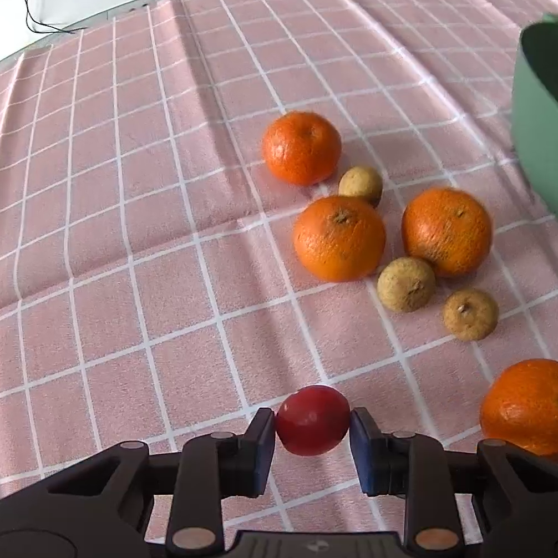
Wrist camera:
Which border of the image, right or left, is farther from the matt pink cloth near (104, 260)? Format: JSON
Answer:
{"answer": "right"}
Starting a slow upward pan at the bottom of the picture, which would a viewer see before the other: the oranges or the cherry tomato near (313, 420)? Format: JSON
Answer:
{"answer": "the cherry tomato"}
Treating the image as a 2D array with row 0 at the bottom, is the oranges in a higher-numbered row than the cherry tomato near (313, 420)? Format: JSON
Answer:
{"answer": "yes"}
